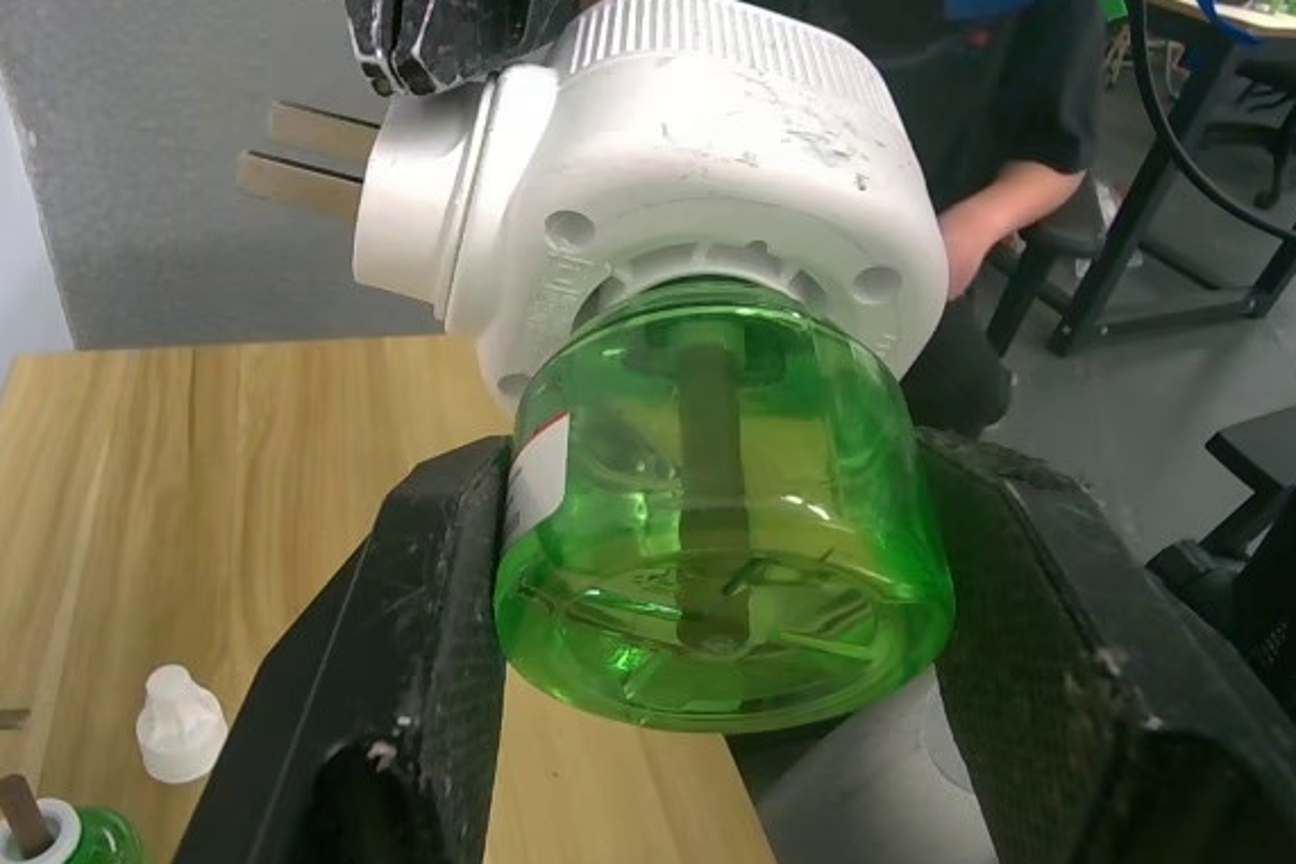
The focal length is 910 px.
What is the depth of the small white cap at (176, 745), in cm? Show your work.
Physical size ≈ 3.6 cm
Endpoints: (167, 782), (193, 681)
Apparent size = √((193 - 167)² + (782 - 681)²) = 104 px
Depth = focal length × physical size / apparent size = 910 × 3.6 / 104 = 31.5 cm
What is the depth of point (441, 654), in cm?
6.3
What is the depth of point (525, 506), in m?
0.079
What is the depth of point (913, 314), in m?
0.103
